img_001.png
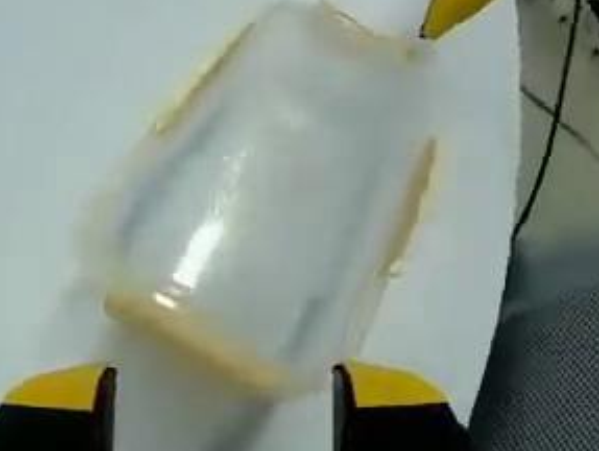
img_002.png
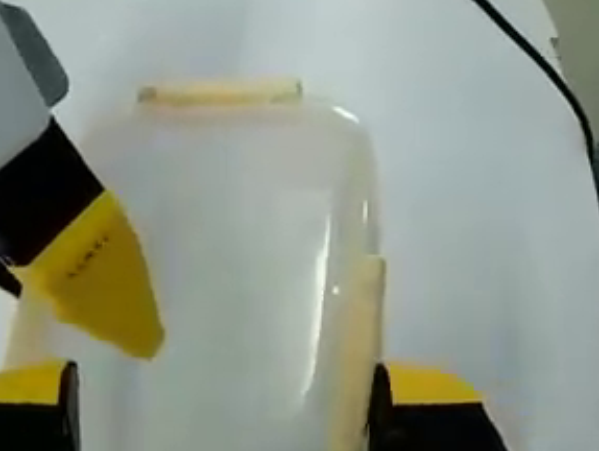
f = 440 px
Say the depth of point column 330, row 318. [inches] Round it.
roughly 8 in
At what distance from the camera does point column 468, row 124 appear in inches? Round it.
roughly 8 in
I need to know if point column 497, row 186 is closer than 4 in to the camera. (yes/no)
no
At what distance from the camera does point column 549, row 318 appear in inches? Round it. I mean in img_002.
roughly 7 in
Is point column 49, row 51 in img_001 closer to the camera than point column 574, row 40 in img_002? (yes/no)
yes
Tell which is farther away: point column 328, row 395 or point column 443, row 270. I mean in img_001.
point column 443, row 270
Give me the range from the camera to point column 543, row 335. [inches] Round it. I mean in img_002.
roughly 7 in
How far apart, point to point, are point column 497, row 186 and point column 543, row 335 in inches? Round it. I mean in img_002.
roughly 3 in
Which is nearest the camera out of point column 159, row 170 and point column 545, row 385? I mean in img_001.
point column 159, row 170
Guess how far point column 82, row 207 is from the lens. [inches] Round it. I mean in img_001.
roughly 8 in
